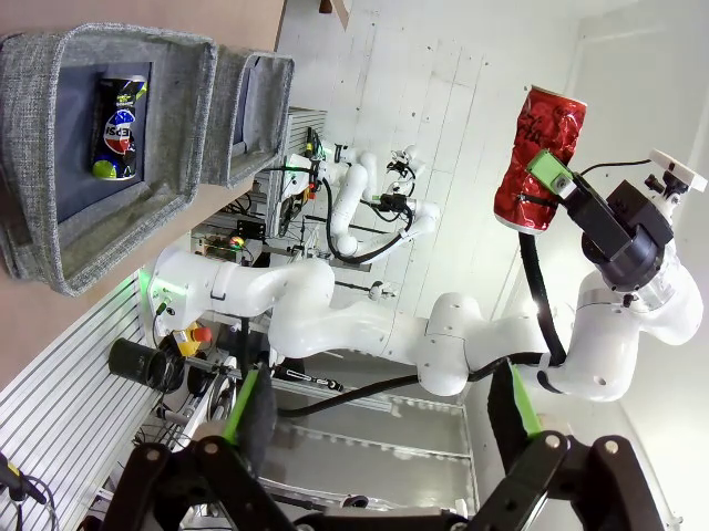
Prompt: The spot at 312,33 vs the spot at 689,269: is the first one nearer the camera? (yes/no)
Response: no

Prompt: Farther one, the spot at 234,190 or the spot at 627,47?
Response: the spot at 627,47

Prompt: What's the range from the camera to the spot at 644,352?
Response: 5.7 feet

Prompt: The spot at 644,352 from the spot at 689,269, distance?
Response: 1.7 feet

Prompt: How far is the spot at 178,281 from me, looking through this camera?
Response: 2.7 feet

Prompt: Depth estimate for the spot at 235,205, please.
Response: 7.2 feet

